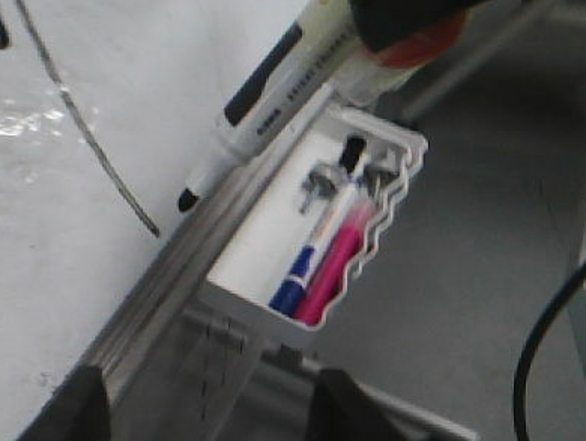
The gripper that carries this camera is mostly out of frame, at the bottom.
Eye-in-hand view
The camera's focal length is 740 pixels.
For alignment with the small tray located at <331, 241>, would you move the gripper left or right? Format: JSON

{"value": "right"}

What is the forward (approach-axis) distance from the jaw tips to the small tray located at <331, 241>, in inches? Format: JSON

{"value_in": 14.3}

